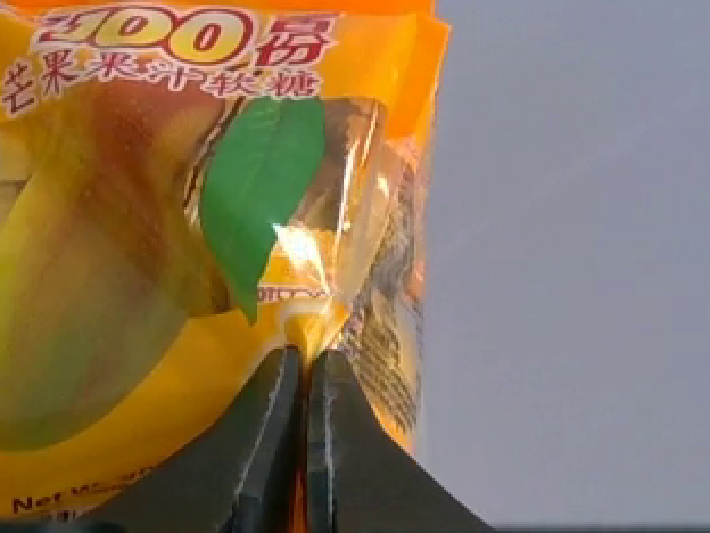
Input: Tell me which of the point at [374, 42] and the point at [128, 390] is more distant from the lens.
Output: The point at [374, 42]
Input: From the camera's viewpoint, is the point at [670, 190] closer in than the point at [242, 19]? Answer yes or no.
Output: No
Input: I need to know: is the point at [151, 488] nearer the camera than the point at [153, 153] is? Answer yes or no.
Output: Yes
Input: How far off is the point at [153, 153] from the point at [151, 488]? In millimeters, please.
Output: 81 mm
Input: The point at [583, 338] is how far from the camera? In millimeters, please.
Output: 642 mm
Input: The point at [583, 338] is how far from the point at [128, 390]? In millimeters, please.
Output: 537 mm
